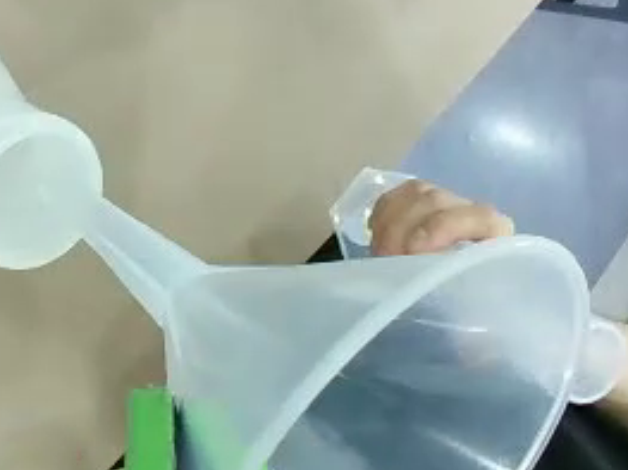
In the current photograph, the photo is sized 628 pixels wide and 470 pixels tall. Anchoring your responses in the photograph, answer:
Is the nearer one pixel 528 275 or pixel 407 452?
pixel 528 275

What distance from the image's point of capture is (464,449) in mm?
187

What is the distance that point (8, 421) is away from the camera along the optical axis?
0.483 meters

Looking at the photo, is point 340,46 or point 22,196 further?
point 340,46

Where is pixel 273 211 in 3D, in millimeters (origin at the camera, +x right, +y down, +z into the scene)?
(-27, -16, 581)

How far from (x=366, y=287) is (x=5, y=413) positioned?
0.405 metres

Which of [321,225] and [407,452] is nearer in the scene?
[407,452]

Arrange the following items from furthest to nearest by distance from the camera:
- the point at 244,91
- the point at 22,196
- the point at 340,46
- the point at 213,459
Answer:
the point at 340,46
the point at 244,91
the point at 22,196
the point at 213,459

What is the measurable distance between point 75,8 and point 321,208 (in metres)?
0.255

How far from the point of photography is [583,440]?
56.0 centimetres

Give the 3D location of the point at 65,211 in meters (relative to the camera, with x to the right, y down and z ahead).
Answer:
(-0.074, -0.007, 0.252)

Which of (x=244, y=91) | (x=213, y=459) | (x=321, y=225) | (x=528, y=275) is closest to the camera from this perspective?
(x=213, y=459)

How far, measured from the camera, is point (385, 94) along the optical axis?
620mm

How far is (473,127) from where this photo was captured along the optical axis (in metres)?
2.547

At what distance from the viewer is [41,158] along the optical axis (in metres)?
0.239

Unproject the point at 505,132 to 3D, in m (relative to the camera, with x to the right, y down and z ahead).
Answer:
(0.609, -0.319, 2.706)

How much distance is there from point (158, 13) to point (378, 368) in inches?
12.20

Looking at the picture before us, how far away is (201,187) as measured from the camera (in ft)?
1.725

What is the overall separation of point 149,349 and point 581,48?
2.679m

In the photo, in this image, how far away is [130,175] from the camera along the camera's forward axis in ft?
1.573

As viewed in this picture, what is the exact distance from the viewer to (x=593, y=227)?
3.631 metres

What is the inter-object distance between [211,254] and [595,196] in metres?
3.205

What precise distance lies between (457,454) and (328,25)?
0.407 m
